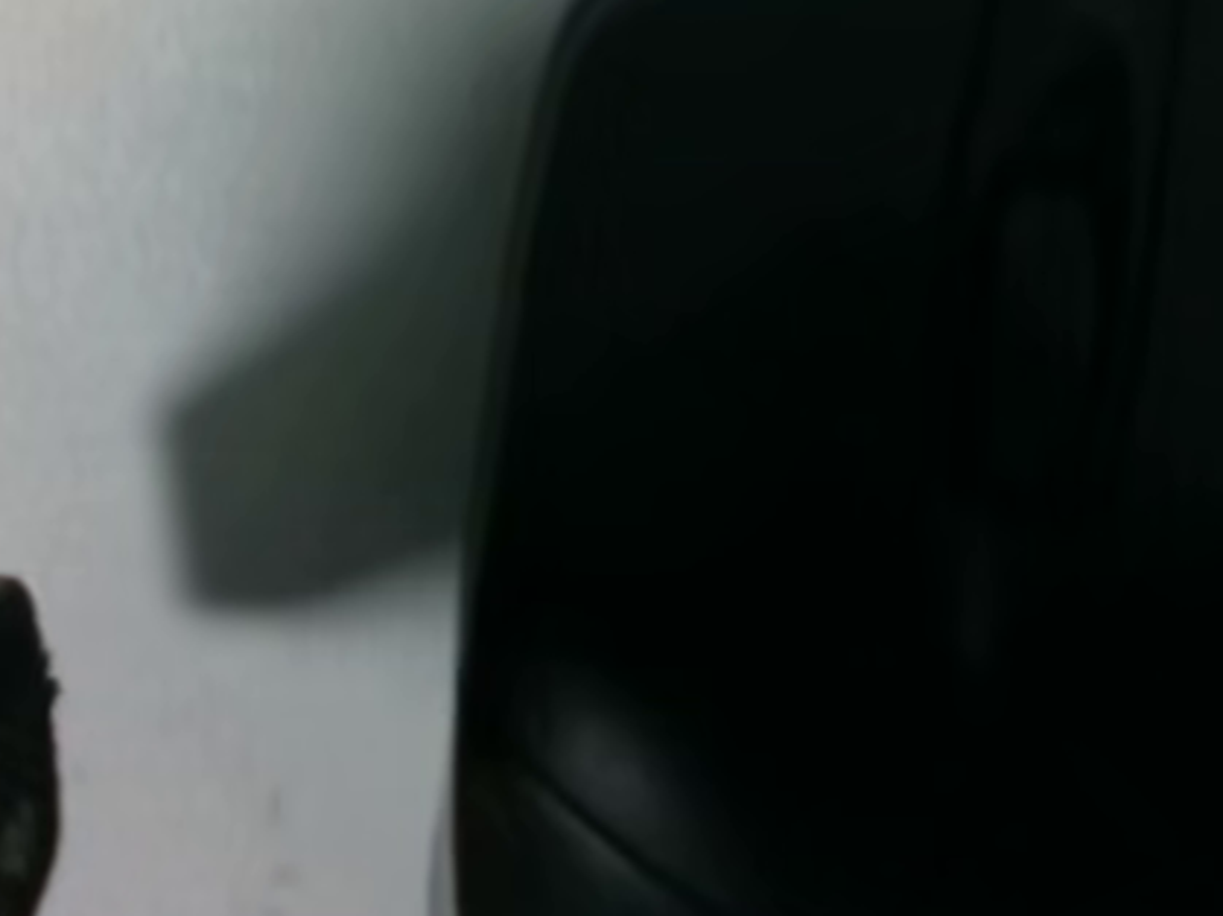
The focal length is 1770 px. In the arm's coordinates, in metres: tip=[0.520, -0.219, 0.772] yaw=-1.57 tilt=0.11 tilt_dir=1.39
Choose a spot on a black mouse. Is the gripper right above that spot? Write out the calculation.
Black mouse: at (988, 357)
Where the gripper would land: (697, 692)
Error right in the image ≈ 0.016 m
Error up in the image ≈ 0.031 m
Image right, in the arm's axes = (cos(yaw), sin(yaw)) = (cos(-1.57), sin(-1.57)) = (0.001, -1.000)
Image up, in the arm's axes = (-sin(yaw), cos(yaw)) = (1.000, 0.001)
Move = error right × image right + error up × image up = 0.016 × (0.001, -1.000) + 0.031 × (1.000, 0.001) = (0.031, -0.016) m
Target = tip + move = (0.520, -0.219) + (0.031, -0.016) = (0.551, -0.235) m
Distance to move = √(0.031² + (-0.016)²) = 0.035 m
Lined up (within 0.02 m)? 0.035 ≥ 0.02, so no
